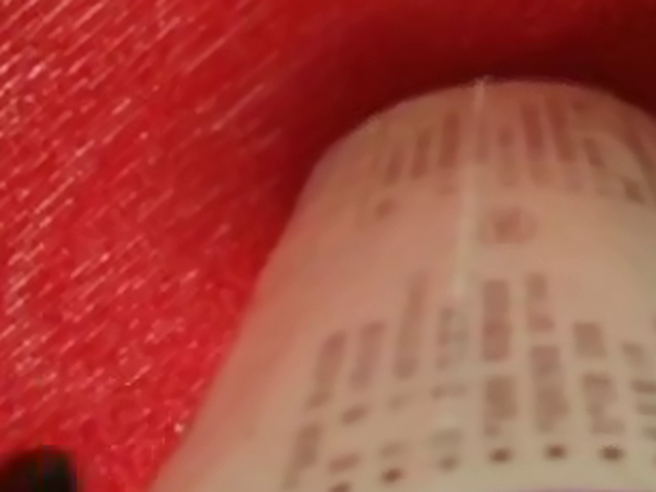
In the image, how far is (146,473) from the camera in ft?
0.62

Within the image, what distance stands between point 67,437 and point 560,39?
88 mm

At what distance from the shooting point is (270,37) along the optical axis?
165mm

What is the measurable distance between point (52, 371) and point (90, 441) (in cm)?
1.2

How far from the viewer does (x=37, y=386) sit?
0.18 meters

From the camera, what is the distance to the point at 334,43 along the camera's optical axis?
0.16m

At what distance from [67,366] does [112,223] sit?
0.073 feet

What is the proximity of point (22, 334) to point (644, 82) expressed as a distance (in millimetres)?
90

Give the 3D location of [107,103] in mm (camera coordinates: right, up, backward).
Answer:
(-28, 18, -170)

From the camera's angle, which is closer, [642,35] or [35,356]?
[642,35]

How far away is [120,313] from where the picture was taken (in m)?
0.18

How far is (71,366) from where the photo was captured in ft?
0.60

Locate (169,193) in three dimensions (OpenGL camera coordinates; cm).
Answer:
(-2.1, 0.7, -17.3)

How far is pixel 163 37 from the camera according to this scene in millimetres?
166

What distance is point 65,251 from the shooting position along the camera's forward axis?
0.582 ft
